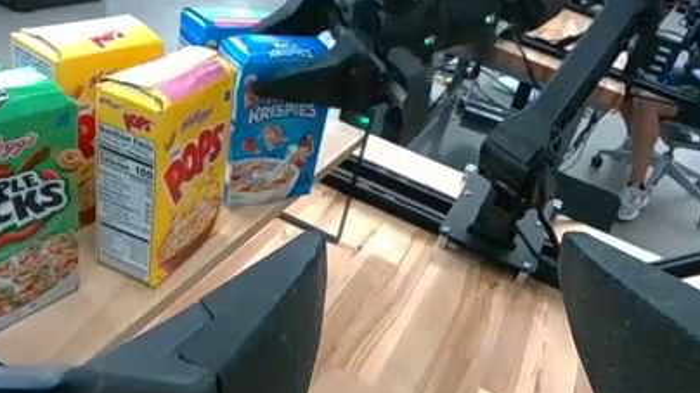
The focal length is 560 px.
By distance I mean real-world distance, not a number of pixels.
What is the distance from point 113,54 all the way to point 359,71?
0.151 meters

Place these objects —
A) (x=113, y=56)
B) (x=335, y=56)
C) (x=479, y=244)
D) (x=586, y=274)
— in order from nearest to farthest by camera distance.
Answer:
(x=586, y=274) < (x=113, y=56) < (x=335, y=56) < (x=479, y=244)

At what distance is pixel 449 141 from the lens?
251.8 centimetres

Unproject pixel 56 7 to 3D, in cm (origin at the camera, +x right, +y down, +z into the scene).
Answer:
(-153.8, -99.8, 302.5)

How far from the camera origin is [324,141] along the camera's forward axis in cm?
55.4

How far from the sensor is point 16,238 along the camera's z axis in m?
0.289

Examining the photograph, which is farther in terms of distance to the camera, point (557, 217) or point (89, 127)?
point (557, 217)

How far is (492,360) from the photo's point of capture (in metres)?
0.568

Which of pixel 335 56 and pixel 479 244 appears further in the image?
pixel 479 244

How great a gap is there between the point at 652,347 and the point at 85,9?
3495mm

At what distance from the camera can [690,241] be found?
2.543 m

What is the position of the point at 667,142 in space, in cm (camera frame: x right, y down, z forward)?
(168.1, -28.1, 280.8)

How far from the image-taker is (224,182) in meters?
0.392

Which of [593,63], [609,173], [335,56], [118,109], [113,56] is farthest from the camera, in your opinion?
[609,173]

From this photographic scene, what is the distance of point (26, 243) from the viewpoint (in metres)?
0.295

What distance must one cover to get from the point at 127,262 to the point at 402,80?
0.660 ft

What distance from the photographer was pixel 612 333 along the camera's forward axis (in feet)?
0.277

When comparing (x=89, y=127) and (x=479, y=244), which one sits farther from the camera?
(x=479, y=244)

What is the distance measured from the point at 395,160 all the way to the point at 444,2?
0.432 meters

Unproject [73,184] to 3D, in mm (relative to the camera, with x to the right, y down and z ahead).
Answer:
(-141, -7, 301)

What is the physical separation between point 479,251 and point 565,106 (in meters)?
0.204

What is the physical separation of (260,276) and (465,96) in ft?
8.864

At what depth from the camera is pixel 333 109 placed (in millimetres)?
614
